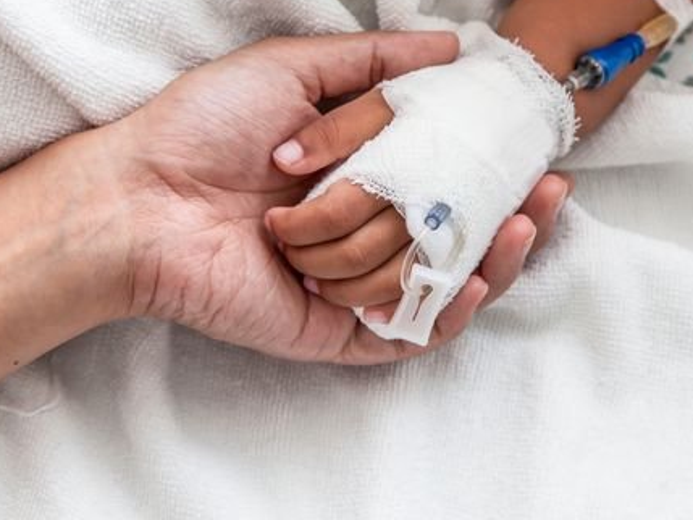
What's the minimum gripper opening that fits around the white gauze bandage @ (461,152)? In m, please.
0.057 m
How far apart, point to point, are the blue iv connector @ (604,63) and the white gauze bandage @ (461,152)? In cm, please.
8.3 cm
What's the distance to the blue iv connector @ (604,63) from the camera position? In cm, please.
57.9 cm
